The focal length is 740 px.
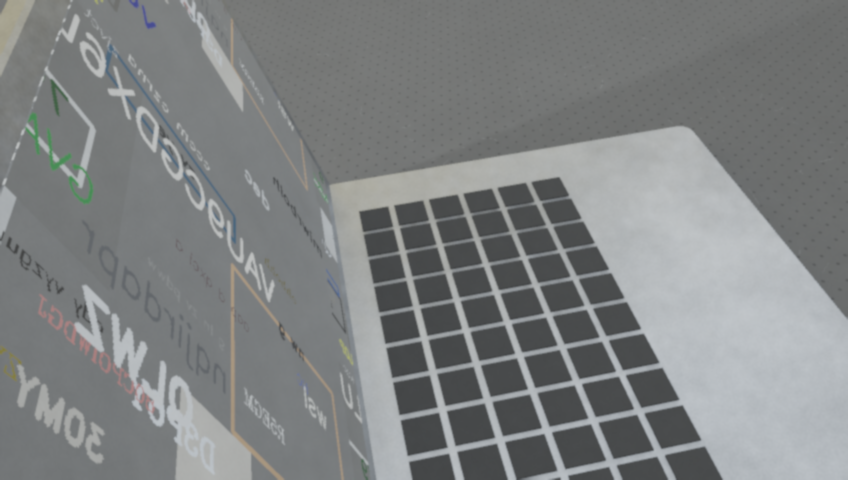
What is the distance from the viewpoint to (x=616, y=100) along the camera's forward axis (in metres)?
0.480

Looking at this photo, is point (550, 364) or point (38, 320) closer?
point (38, 320)

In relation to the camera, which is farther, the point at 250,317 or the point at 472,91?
the point at 472,91

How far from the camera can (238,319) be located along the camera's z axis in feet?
0.672

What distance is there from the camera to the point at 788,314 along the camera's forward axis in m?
0.326

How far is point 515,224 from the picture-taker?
37.9 centimetres

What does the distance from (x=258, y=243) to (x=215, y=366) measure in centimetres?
7.5

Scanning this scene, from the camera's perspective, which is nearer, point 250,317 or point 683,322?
point 250,317

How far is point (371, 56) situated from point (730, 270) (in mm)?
305

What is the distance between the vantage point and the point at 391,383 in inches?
12.31

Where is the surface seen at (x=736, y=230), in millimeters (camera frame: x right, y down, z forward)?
(155, -5, 367)

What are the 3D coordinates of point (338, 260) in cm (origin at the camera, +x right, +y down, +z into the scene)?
(-4.2, 1.0, 36.2)

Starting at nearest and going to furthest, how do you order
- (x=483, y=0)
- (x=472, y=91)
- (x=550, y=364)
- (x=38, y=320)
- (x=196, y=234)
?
1. (x=38, y=320)
2. (x=196, y=234)
3. (x=550, y=364)
4. (x=472, y=91)
5. (x=483, y=0)

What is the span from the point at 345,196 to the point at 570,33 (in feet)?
0.804

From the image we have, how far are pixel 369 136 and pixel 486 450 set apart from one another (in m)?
0.241

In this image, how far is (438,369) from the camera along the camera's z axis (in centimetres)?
31.6

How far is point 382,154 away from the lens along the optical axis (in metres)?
0.453

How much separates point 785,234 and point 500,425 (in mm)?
193

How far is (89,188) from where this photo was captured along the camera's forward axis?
0.500ft

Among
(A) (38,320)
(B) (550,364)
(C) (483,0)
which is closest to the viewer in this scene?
(A) (38,320)

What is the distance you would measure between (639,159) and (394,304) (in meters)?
0.169

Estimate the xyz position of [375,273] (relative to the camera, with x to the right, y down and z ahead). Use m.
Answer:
(-0.024, 0.016, 0.360)

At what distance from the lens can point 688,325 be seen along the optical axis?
32.5cm
